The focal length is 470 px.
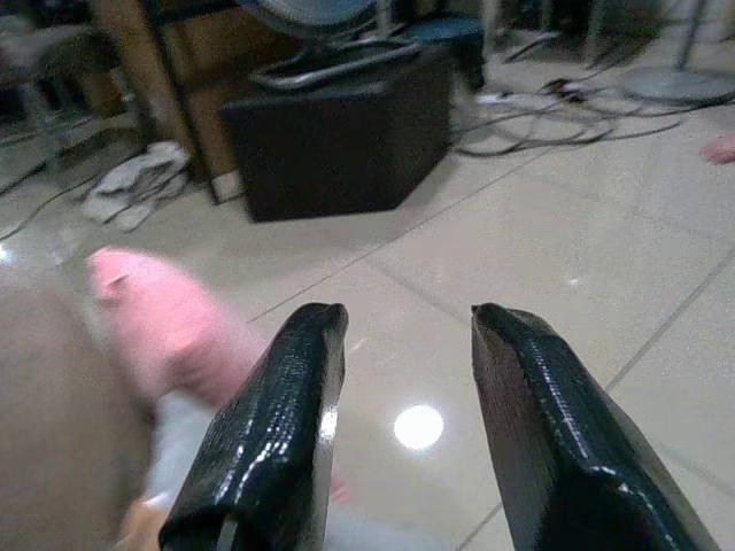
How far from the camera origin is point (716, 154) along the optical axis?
1.20m

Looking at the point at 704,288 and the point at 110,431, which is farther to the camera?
the point at 704,288

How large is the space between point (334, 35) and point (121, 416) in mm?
897

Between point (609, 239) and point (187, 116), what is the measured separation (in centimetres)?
99.2

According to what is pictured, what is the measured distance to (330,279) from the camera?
0.96m

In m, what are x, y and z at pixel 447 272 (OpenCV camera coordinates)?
(0.150, -0.008, 0.943)

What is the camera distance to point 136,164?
1.26 metres

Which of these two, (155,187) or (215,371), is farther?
(155,187)

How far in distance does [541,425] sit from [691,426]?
0.77m

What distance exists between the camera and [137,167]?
4.049 ft

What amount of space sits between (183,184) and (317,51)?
0.52 metres

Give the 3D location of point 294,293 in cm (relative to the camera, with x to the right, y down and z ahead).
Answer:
(-15.5, 3.3, 93.6)

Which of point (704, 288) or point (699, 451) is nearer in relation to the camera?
point (699, 451)

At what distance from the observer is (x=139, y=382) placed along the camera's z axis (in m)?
0.39

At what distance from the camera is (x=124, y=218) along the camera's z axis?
3.985 ft

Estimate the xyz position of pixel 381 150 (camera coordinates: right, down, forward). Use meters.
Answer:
(0.021, -0.276, 1.027)

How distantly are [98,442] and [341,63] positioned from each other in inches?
36.36

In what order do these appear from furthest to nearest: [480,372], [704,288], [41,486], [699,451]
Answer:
[704,288], [699,451], [41,486], [480,372]

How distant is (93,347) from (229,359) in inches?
5.03

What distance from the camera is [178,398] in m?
0.37

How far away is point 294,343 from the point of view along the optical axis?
0.07 m

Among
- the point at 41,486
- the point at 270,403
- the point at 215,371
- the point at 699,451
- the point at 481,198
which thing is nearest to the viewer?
the point at 270,403

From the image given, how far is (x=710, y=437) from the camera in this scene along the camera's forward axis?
651mm
